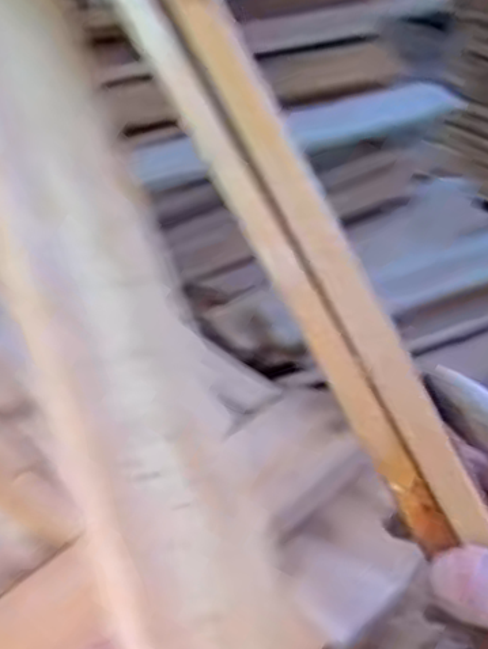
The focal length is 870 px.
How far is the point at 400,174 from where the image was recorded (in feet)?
3.728

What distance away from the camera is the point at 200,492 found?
0.971 feet

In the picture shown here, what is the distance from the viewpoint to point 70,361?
29.2 cm

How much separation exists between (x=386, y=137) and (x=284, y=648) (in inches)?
39.83

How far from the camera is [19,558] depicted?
46.3 cm

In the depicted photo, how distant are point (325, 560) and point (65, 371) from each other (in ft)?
0.866

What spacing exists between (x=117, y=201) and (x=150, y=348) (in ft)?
0.206

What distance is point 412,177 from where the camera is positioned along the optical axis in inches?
45.68

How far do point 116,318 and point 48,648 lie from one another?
0.586ft

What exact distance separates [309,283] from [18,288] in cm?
12.1

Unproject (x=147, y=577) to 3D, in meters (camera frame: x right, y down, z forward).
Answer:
(-0.031, 0.082, 0.276)

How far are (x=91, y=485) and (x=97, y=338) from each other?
0.169ft

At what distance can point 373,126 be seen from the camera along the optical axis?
119.3 centimetres

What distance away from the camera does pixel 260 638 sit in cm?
28.6

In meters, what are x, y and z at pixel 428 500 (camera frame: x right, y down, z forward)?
(0.073, 0.071, 0.357)

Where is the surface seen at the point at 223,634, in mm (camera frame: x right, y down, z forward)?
(-7, 101, 280)

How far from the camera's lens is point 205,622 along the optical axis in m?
0.279

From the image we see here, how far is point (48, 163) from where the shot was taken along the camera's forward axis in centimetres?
32.1
